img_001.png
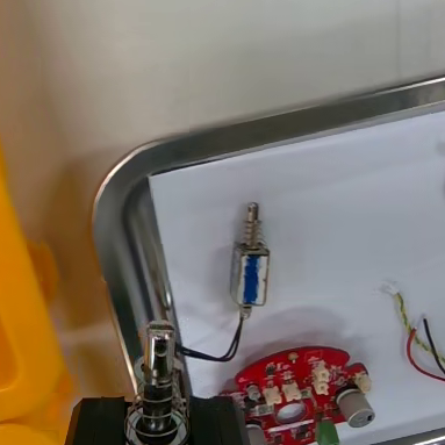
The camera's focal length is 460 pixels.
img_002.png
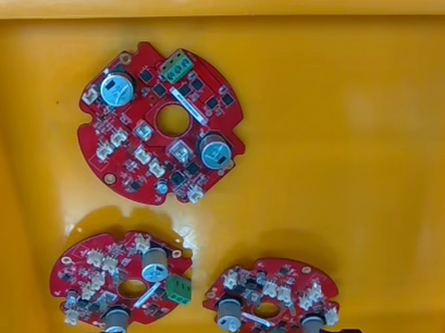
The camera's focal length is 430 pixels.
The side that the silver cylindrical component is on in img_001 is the right.
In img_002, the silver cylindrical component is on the left.
